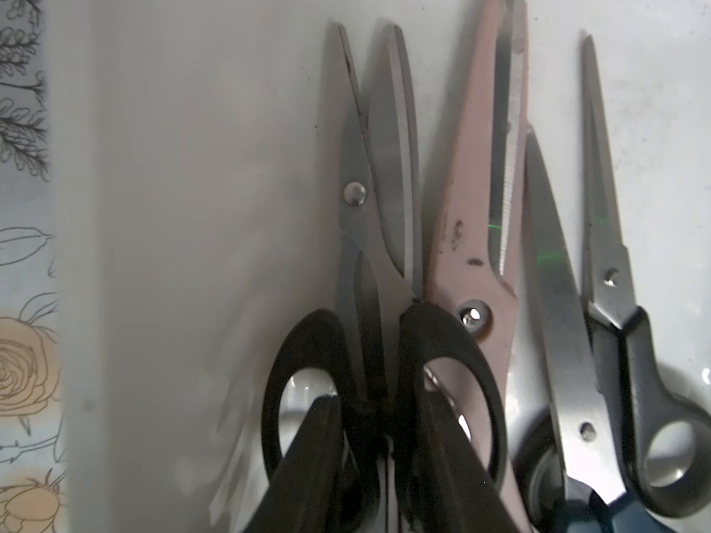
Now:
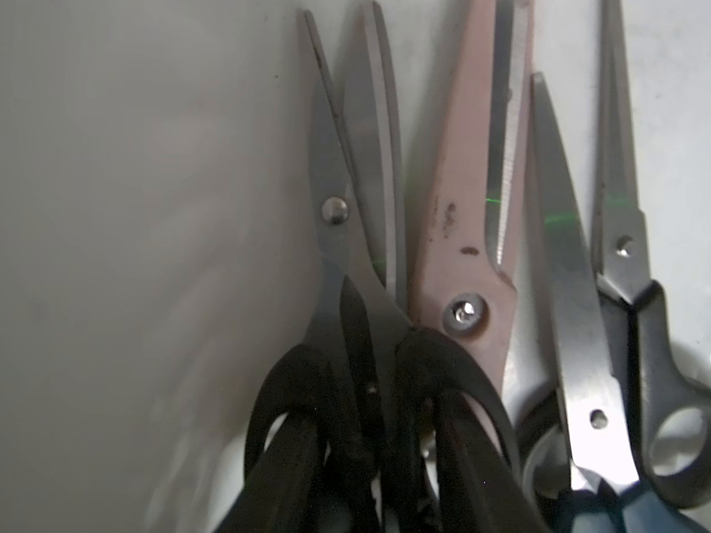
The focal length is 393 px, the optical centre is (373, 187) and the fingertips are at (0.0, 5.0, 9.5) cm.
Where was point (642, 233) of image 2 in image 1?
[626, 265]
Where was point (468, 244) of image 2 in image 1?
[474, 256]
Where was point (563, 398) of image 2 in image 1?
[557, 418]
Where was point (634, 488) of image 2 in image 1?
[622, 499]
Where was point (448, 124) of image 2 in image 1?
[456, 153]
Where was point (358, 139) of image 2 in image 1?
[382, 162]
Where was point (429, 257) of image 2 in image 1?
[440, 267]
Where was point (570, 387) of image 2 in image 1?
[562, 405]
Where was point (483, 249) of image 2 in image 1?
[487, 261]
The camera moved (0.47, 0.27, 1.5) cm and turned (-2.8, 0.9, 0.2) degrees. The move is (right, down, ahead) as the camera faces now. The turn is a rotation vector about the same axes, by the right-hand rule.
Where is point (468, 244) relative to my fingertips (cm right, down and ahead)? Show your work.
Same point in image 1: (474, 256)
Lens distortion: small
Without the rotation = (474, 256) rotated by (2.8, -0.9, -0.2) degrees = (467, 236)
Disparity in y = 236 - 244 = -8 px, too small to triangulate
Depth ≈ 9.1 cm
Right of the camera = (x - centre x) × depth / focal length = (468 - 373) × 9.1 / 393 = 2.2 cm
Down from the camera = (y - centre y) × depth / focal length = (244 - 187) × 9.1 / 393 = 1.3 cm
Offset = (right, down, depth) - fingertips = (2.2, 1.3, 9.1) - (0.0, 5.0, 9.5) = (2.2, -3.7, -0.4) cm
Would the fingertips close on that exact spot? no
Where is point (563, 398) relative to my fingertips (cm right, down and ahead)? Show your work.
Same point in image 1: (557, 418)
Lens distortion: small, but non-square pixels can throw off triangulation
Depth ≈ 10.0 cm
Right of the camera ≈ 4.8 cm
Down from the camera ≈ 5.0 cm
Offset = (right, down, depth) - fingertips = (4.8, 5.0, 10.0) - (0.0, 5.0, 9.5) = (4.8, 0.0, 0.5) cm
Would the fingertips close on that exact spot? maybe
